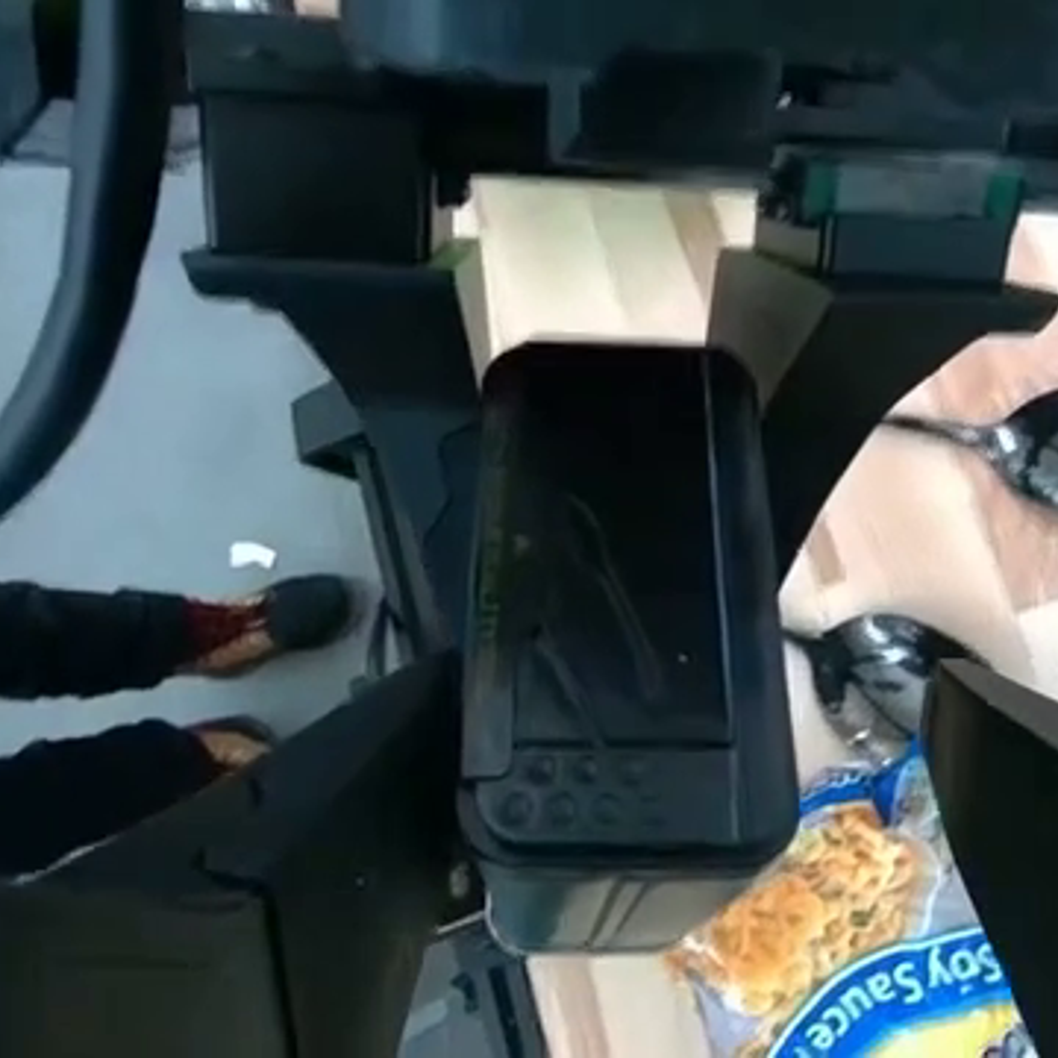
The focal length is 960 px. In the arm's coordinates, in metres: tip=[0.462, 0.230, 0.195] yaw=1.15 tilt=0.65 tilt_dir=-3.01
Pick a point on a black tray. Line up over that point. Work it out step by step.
Black tray: at (618, 615)
Where the gripper would land: (704, 696)
Offset right in the image: about -0.001 m
Offset up in the image: about 0.007 m
Image right, in the arm's axes = (cos(yaw), sin(yaw)) = (cos(1.15), sin(1.15)) = (0.408, 0.913)
Image up, in the arm's axes = (-sin(yaw), cos(yaw)) = (-0.913, 0.408)
Move = offset right * image right + offset up * image up = -0.001 * (0.408, 0.913) + 0.007 * (-0.913, 0.408) = (-0.007, 0.002) m
Goal = tip + move = (0.462, 0.230) + (-0.007, 0.002) = (0.455, 0.232) m
Distance to move = sqrt((-0.007)^2 + 0.002^2) = 0.007 m
Lined up before the move (within 0.02 m)? 0.007 < 0.02, so yes
